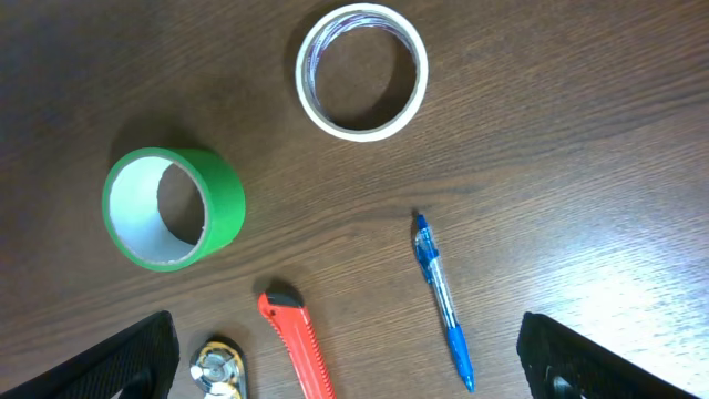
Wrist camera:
Does moving the green tape roll at pixel (144,238) leftward, as the camera sees it, eat into the gap between it and the white tape roll at pixel (356,16)?

no

If a line-scan sensor read this frame column by column starting from the right edge, which would it capture first, the green tape roll at pixel (144,238) or the white tape roll at pixel (356,16)?

the white tape roll

